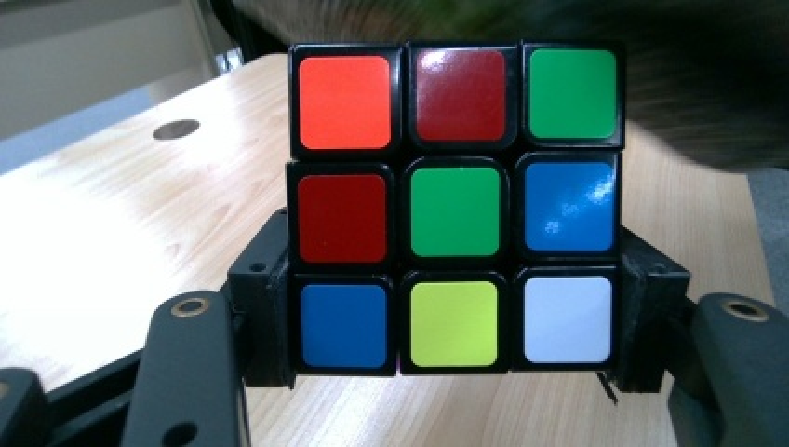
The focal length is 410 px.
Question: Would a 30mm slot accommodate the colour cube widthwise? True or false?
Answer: False

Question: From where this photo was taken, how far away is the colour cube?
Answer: In camera coordinates, the colour cube has a depth of 75mm.

